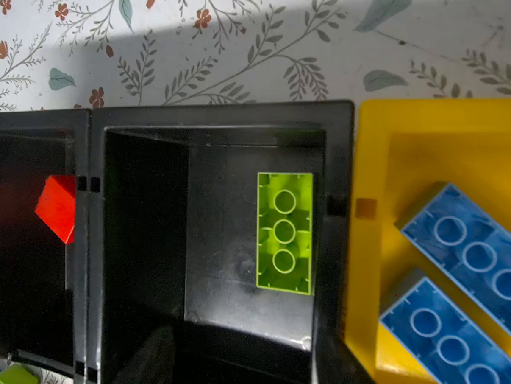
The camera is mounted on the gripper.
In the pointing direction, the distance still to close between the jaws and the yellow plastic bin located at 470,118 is 26 mm.
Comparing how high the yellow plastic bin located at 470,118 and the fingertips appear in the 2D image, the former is higher.
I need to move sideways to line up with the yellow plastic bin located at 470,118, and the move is 69 mm right.
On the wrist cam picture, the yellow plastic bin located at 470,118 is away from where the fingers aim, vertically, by 65 mm up.
